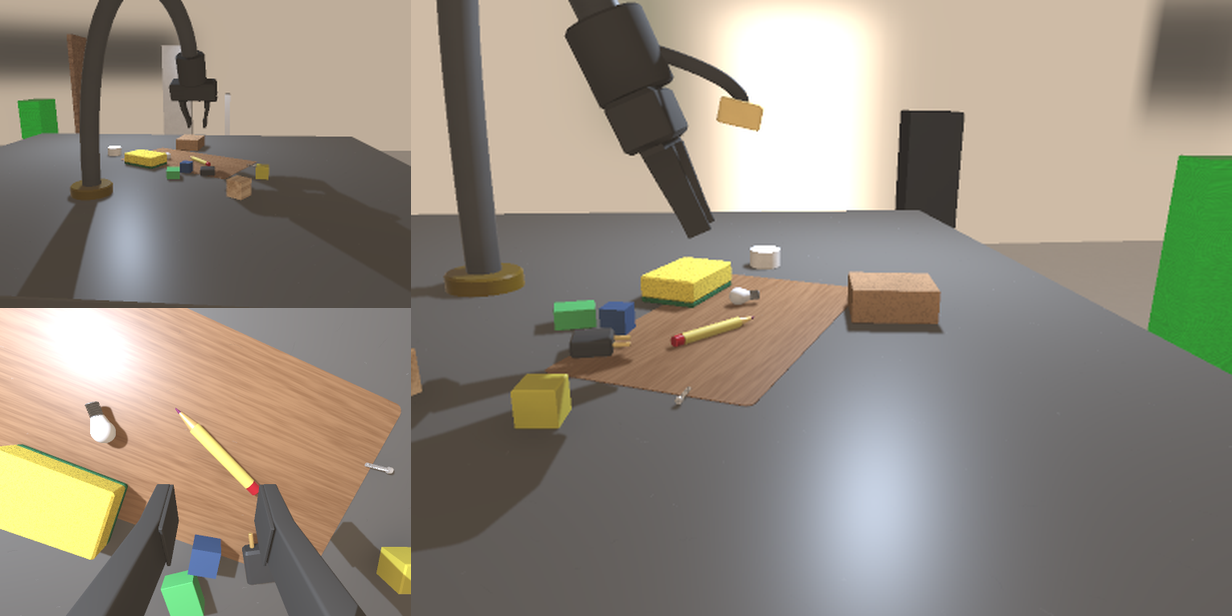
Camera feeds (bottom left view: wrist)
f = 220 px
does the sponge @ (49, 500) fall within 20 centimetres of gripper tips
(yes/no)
Yes
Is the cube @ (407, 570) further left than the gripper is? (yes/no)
No
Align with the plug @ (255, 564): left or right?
right
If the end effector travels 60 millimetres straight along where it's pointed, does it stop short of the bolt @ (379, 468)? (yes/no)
Yes
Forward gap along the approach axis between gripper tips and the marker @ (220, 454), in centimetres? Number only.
9
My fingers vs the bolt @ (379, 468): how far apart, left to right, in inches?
6 to the right
